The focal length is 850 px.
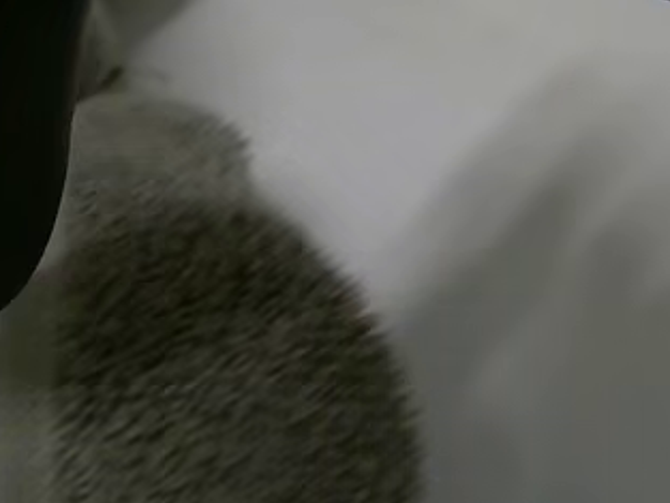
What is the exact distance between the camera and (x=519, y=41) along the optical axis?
308 millimetres

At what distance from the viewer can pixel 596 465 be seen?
0.23 meters

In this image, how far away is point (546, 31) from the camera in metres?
0.31

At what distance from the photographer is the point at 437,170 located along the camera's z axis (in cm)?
28.1

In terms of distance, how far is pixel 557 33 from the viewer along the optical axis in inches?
12.22

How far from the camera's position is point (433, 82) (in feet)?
0.98

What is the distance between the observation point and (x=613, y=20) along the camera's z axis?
314 millimetres

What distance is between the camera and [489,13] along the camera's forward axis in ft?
1.03
